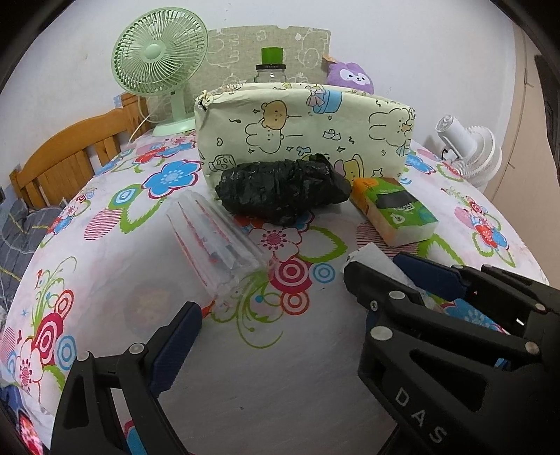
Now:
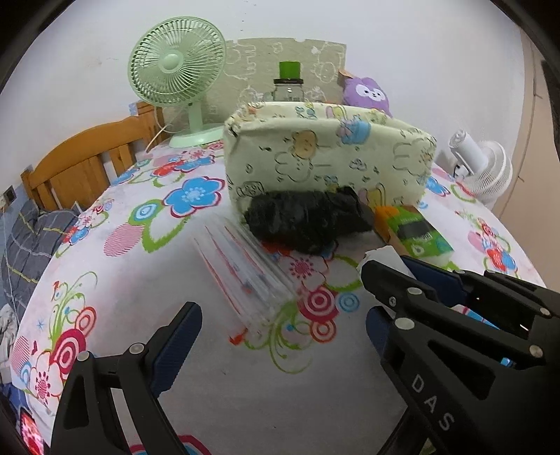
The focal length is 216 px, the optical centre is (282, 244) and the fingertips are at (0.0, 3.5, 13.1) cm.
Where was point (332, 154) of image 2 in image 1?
[304, 123]
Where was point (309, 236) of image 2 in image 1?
[280, 206]
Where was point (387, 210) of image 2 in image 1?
[365, 182]
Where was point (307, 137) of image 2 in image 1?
[277, 107]
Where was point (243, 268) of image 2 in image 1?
[211, 240]
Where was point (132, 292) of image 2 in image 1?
[107, 272]
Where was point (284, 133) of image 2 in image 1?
[253, 104]
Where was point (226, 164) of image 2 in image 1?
[198, 140]
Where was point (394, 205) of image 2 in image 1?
[373, 176]
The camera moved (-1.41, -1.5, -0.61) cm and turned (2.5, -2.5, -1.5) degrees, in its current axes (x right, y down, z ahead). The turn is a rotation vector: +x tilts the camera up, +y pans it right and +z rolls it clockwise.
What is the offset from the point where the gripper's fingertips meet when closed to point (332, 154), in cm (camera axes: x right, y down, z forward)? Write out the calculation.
Same point in image 1: (304, 123)
Lens distortion: too large to triangulate
Depth by eye ≈ 15.9 cm
Right of the camera ≈ 4.0 cm
Down from the camera ≈ -7.3 cm
From the fingertips = (right, down, depth) - fingertips = (4.0, -7.3, 15.9) - (0.0, 3.5, 13.1) = (4.0, -10.8, 2.8) cm
Between the fingers? no
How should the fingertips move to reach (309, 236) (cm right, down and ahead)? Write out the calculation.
Same point in image 1: (280, 206)
Lens distortion: small
Corrected for the turn = (280, 206) rotated by (-2.5, 2.5, 1.5) degrees = (290, 216)
Disparity in y = 216 - 236 = -20 px
Pixels from centre = 216 - 244 = -28 px
Depth = (focal length × move down - pixels from centre × move ahead) / disparity = (216 × (-1.5) - (-28) × (-0.61)) / (-20) = (-324 - 17.08) / (-20) = -341.08 / (-20) = 17.1 cm
Right of the camera = (x - centre x) × depth / focal length = (309 - 282) × 17.1 / 216 = 2.1 cm
Down from the camera = (y - centre y) × depth / focal length = (236 - 244) × 17.1 / 216 = -0.6 cm
From the fingertips = (right, down, depth) - fingertips = (2.1, -0.6, 17.1) - (0.0, 3.5, 13.1) = (2.1, -4.1, 4.0) cm
Between the fingers? no
